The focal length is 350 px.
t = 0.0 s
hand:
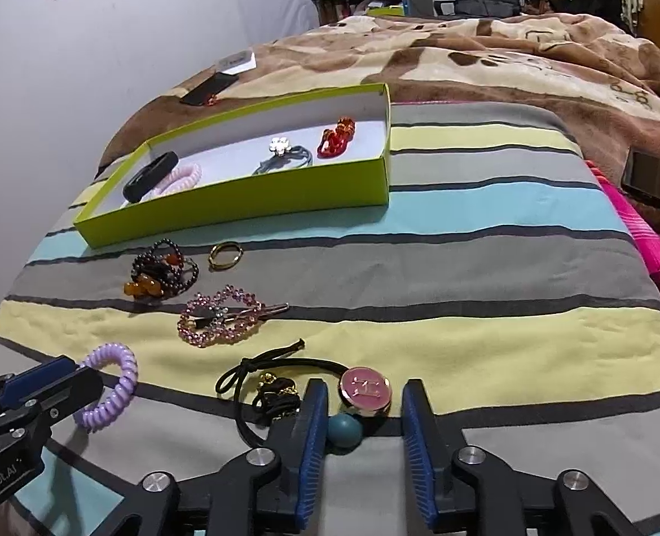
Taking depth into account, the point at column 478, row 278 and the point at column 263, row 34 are 224.4 cm apart.
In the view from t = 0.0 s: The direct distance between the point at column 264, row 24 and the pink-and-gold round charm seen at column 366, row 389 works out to 230.5 cm.
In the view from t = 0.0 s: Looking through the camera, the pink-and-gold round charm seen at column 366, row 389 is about 12.0 cm away.
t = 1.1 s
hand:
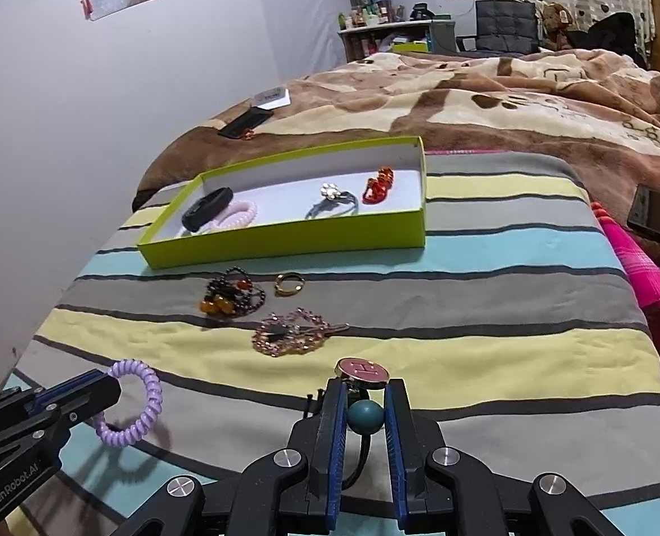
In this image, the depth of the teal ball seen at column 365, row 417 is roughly 10.3 cm.
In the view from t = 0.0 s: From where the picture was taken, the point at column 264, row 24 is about 175.2 cm away.
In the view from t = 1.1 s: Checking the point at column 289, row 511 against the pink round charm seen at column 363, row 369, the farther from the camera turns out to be the pink round charm seen at column 363, row 369.
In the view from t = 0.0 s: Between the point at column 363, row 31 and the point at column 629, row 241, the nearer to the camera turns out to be the point at column 629, row 241.
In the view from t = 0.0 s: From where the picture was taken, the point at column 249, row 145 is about 31.9 cm away.
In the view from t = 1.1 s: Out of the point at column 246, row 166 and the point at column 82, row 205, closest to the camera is the point at column 246, row 166.
